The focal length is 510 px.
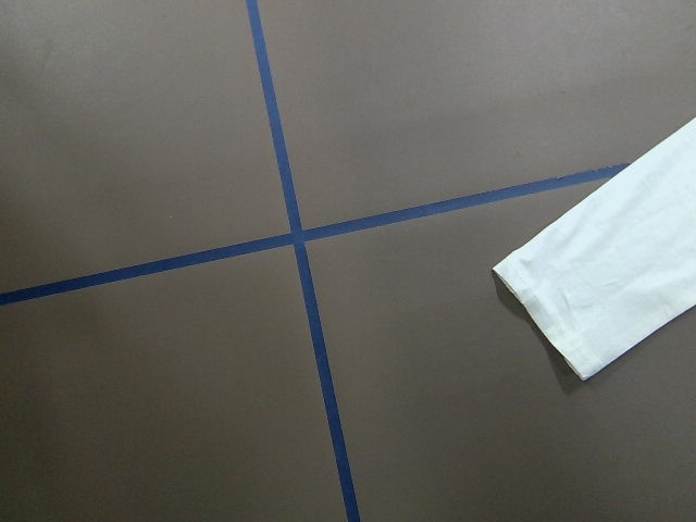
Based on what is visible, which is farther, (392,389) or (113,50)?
(113,50)

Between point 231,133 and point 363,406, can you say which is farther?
point 231,133

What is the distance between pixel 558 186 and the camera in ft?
1.44

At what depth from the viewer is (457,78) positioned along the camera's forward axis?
45.2cm

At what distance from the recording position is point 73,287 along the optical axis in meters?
0.43

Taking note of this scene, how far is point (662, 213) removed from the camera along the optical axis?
43.4 centimetres

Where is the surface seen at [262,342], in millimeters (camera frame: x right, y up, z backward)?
(-73, -66, -427)

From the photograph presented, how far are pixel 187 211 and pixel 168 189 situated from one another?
2.7 cm

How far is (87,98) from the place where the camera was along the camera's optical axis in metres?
0.46

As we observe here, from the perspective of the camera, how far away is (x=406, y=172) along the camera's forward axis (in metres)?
0.44

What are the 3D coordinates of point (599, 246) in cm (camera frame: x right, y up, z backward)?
(21.4, 1.5, -43.0)

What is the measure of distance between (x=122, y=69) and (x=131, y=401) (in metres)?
0.29

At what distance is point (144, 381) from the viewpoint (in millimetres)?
425

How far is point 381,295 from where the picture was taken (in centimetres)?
43.0

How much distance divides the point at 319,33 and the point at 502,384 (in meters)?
0.35

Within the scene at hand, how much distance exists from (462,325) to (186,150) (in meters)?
0.28

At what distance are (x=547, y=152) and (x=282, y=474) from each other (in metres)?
0.35

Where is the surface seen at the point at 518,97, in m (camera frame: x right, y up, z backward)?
(0.150, 0.148, -0.449)

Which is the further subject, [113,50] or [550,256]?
[113,50]

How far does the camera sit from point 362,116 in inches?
17.69

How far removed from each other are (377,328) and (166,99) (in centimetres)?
27.8
